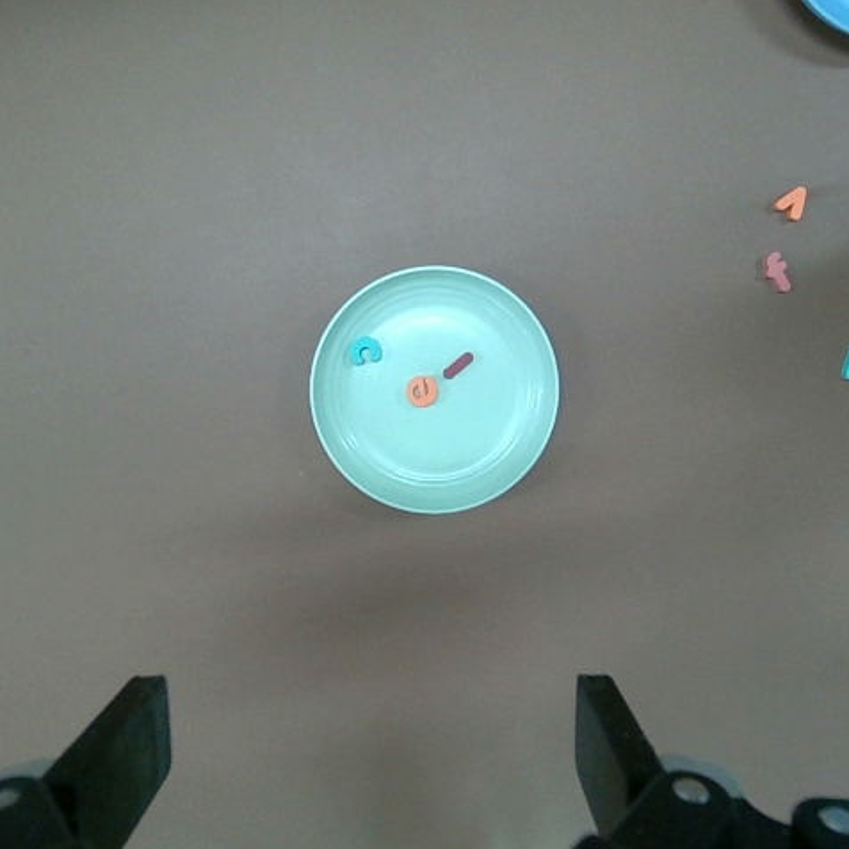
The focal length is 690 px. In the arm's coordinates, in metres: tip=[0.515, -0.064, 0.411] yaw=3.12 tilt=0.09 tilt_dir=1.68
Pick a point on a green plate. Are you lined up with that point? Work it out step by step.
Green plate: at (501, 440)
Spot straight below the gripper: (400, 415)
Offset right in the image ≈ 0.083 m
Offset up in the image ≈ -0.021 m
Image right, in the arm's axes = (cos(yaw), sin(yaw)) = (cos(3.12), sin(3.12)) = (-1.000, 0.022)
Image up, in the arm's axes = (-sin(yaw), cos(yaw)) = (-0.022, -1.000)
Move = offset right × image right + offset up × image up = 0.083 × (-1.000, 0.022) + (-0.021) × (-0.022, -1.000) = (-0.083, 0.023) m
Target = tip + move = (0.515, -0.064) + (-0.083, 0.023) = (0.432, -0.041) m
Length of the move = √((-0.083)² + 0.023²) = 0.086 m
Lined up (within 0.02 m)? 0.086 ≥ 0.02, so no
